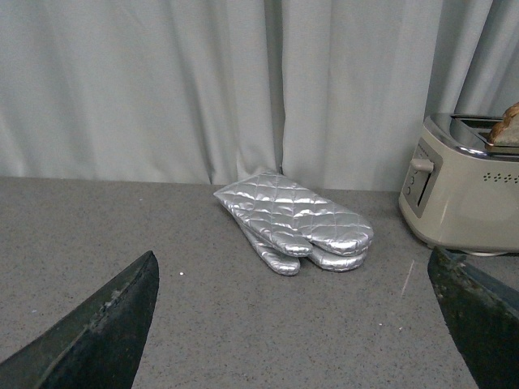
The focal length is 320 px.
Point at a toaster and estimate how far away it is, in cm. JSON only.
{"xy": [458, 198], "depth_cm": 47.2}
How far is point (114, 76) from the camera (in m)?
0.581
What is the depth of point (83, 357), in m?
0.063
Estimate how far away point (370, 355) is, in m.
0.374
